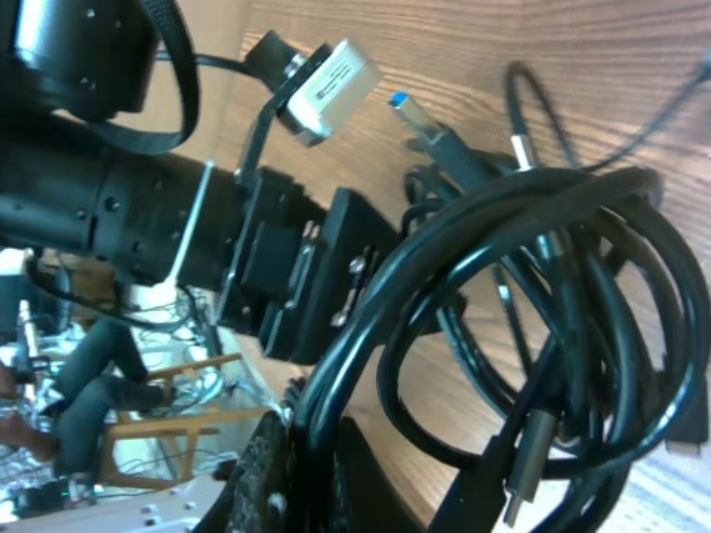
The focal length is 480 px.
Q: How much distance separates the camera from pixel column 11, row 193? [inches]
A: 6.8
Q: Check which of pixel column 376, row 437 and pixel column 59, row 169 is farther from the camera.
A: pixel column 376, row 437
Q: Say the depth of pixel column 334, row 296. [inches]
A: 7.0
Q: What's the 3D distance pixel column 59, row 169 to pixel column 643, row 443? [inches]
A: 8.1
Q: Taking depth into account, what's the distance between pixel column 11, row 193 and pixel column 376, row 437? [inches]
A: 15.9
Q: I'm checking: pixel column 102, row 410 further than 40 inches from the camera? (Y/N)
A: Y.
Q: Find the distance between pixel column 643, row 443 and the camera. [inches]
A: 4.5
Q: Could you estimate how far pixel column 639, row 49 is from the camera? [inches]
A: 12.8
